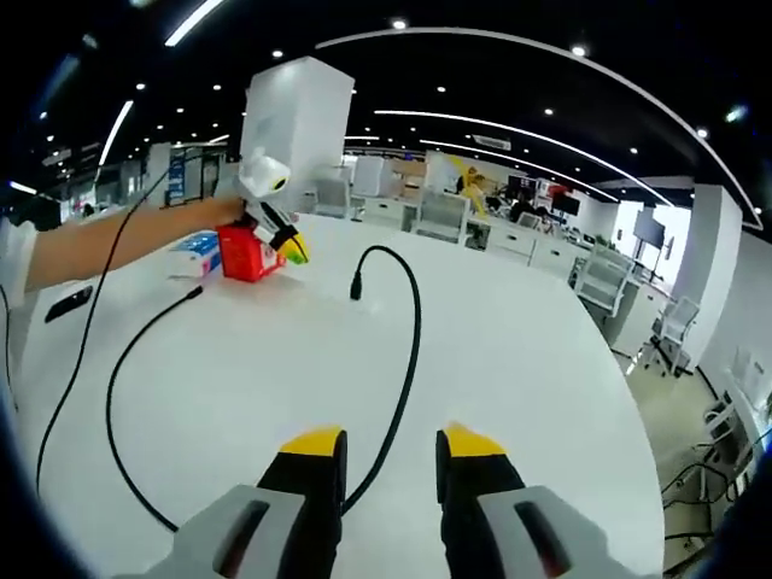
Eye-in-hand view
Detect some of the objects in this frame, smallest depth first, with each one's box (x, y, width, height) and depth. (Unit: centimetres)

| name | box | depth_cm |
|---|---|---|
| white cabinet | [531, 236, 58, 46] | 179.2 |
| white cabinet | [486, 226, 51, 38] | 189.4 |
| white office chair | [413, 191, 57, 54] | 203.0 |
| white cabinet | [362, 198, 43, 32] | 213.8 |
| white office chair | [315, 177, 36, 41] | 240.3 |
| white office chair | [516, 212, 26, 17] | 304.3 |
| computer monitor | [551, 194, 29, 22] | 372.0 |

